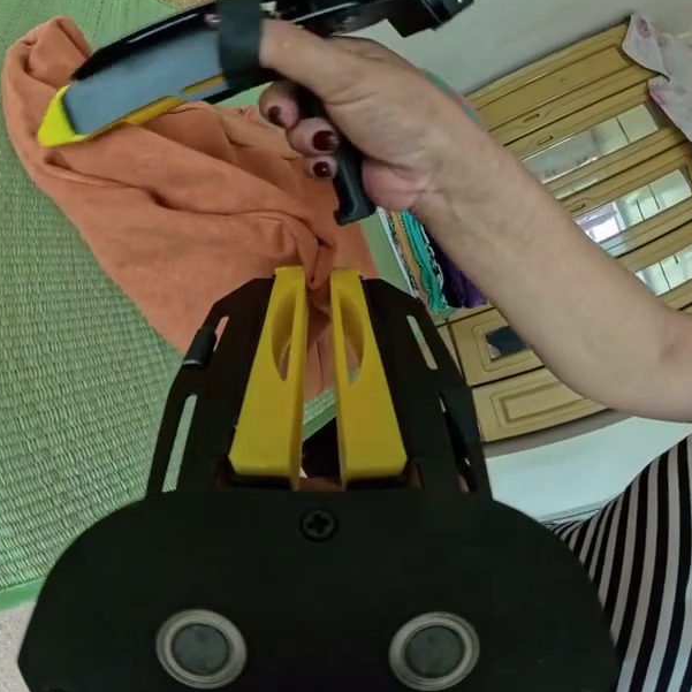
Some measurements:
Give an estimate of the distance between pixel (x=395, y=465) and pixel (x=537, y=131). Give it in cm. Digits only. 196.2
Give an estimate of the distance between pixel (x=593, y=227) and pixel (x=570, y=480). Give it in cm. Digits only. 155.2
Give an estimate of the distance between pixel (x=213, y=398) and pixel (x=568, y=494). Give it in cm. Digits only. 249.4
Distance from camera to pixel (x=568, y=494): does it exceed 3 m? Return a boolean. False
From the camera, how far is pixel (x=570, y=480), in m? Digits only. 1.759
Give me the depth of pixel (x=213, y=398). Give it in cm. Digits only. 7.7
